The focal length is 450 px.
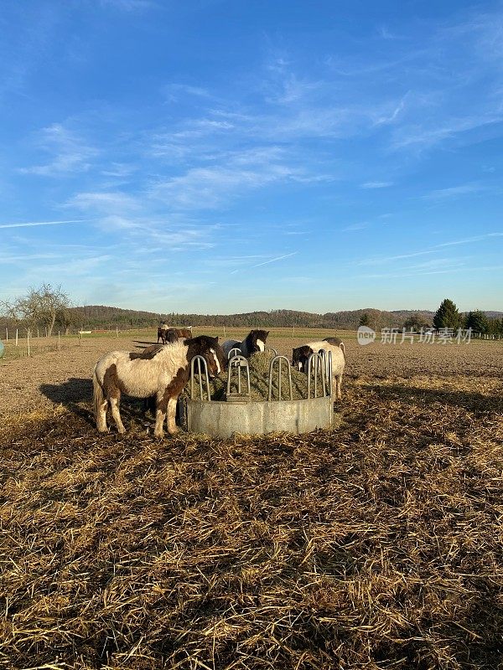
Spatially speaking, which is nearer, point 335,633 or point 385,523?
point 335,633

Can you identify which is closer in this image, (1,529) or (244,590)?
(244,590)

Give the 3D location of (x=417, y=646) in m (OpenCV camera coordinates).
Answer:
(1.05, 1.97, 2.80)

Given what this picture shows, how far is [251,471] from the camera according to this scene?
579 centimetres

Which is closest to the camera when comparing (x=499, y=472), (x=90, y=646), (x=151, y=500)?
(x=90, y=646)

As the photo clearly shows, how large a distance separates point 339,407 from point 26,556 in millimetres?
7353

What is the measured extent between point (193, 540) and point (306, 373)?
20.1ft

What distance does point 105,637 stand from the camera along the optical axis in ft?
9.36

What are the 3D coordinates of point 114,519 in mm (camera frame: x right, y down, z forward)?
(-1370, 1848, 4453)

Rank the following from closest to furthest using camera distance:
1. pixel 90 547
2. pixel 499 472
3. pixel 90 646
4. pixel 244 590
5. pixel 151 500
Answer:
pixel 90 646
pixel 244 590
pixel 90 547
pixel 151 500
pixel 499 472

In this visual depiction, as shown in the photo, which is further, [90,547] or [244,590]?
[90,547]

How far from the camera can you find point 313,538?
4078mm

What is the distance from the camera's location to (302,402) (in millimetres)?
7523

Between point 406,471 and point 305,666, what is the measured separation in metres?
3.65

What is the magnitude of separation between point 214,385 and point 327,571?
211 inches

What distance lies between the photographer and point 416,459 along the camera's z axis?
20.7ft

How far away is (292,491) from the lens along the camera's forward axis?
17.0 ft

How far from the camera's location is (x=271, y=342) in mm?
42438

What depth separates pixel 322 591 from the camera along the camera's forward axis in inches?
129

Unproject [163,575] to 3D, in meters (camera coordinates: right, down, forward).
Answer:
(-0.70, 1.90, 3.51)

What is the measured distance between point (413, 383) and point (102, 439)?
1010 centimetres

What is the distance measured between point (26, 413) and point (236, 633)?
27.3ft

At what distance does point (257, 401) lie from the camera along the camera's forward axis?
7.39 m
